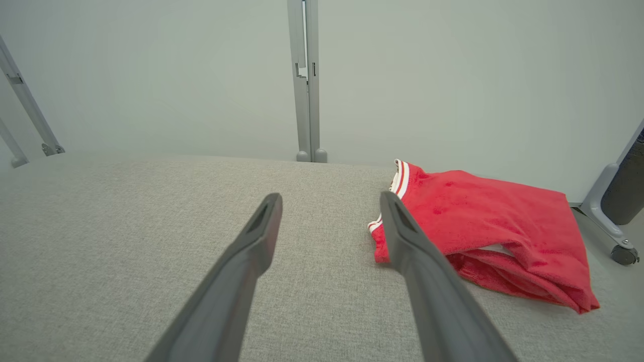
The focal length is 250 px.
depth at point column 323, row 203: 35cm.
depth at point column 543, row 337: 20cm.
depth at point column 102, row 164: 49cm.
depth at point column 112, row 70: 74cm.
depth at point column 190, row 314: 6cm.
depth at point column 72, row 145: 90cm.
